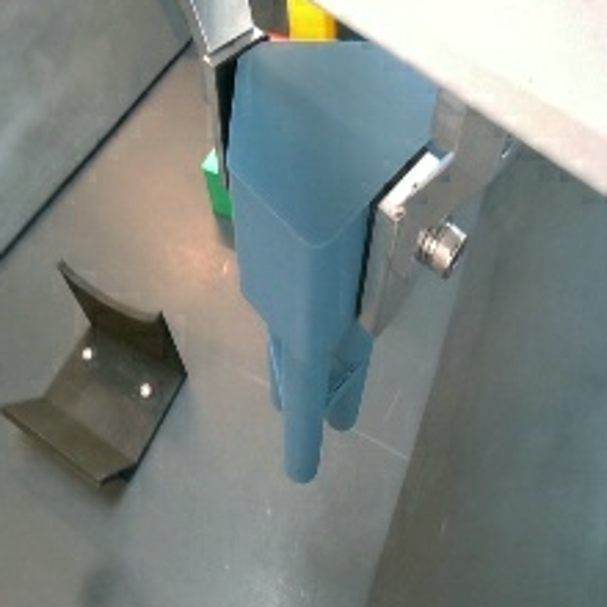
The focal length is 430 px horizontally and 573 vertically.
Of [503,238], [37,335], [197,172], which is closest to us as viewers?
[503,238]

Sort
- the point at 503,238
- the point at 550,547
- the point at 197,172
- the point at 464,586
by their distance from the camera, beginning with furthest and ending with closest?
the point at 197,172, the point at 503,238, the point at 464,586, the point at 550,547

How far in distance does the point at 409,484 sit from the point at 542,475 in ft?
0.34

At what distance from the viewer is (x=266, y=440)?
36.9 cm

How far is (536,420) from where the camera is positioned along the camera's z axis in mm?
270

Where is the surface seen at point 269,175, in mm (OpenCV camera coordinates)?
(-9, -26, 116)

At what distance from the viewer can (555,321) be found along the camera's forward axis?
300mm

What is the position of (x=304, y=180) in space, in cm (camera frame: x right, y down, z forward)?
(0.0, -2.4, 11.4)

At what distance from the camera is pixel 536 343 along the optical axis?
30.4 cm

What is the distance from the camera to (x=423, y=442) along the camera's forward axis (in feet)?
1.11

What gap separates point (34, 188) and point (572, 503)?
60.1 cm

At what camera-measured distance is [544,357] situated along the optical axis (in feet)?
0.95

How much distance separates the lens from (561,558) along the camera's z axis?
0.704 feet

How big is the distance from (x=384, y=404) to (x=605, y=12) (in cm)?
33.6

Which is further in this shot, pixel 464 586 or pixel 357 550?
pixel 357 550

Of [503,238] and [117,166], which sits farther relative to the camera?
[117,166]

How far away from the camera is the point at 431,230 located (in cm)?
11.4

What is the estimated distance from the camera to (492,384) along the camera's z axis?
31.5 cm

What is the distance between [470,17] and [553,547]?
225 mm

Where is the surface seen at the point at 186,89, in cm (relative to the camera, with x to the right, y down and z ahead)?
(-17.6, -24.1, 64.2)

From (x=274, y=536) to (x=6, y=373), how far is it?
306 mm

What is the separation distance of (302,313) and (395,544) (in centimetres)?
22.9

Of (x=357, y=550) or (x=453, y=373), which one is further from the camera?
(x=453, y=373)
